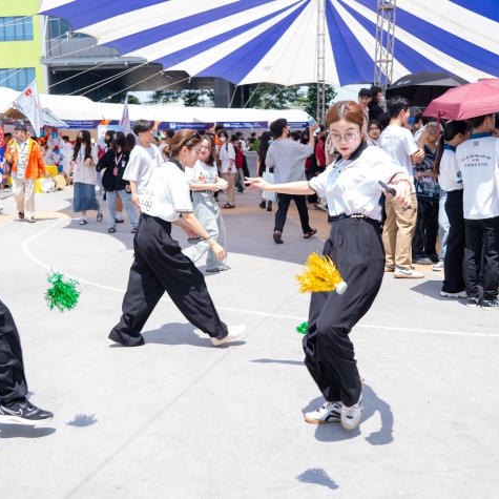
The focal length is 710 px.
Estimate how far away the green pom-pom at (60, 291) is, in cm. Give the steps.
Endpoints: (60, 272), (61, 312)
True span ≈ 24.3 cm
Span in pixels = √((61 − 60)² + (312 − 272)²) = 40 px
Depth = focal length × true span ÷ span in pixels = 710 × 24.3 ÷ 40 = 431.3 cm
